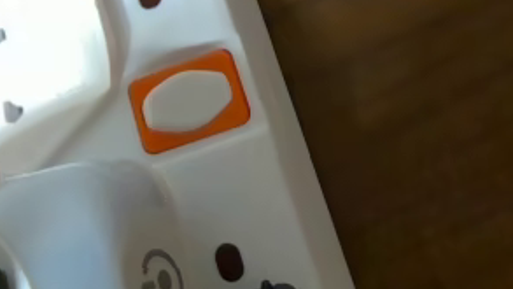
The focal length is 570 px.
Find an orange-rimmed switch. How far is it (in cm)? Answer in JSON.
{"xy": [189, 105], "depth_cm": 11.0}
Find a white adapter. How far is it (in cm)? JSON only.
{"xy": [151, 207], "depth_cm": 9.0}
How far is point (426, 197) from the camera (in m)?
0.111
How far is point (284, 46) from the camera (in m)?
0.126
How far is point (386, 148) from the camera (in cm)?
11.5
